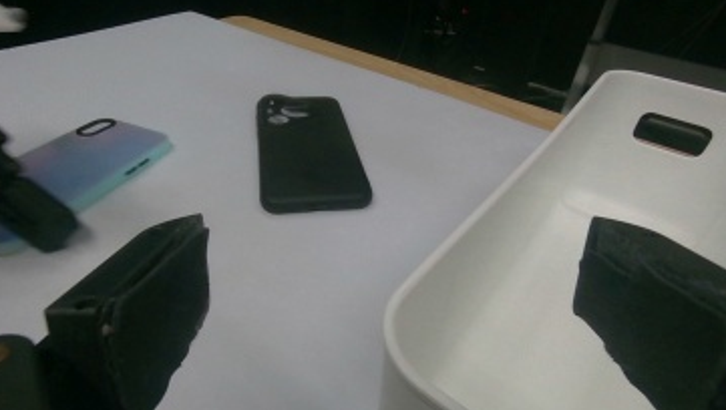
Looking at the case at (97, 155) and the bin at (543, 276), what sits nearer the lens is the bin.
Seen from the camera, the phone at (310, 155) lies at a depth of 33.4 centimeters.
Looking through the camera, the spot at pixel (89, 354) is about 6.1 centimeters away.
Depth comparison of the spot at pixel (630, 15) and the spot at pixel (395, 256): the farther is the spot at pixel (630, 15).
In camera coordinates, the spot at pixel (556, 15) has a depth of 161.4 centimeters.
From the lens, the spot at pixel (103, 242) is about 25.8 centimeters away.
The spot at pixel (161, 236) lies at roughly 8.1 centimeters from the camera.
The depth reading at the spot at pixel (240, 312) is 22.6 centimeters.
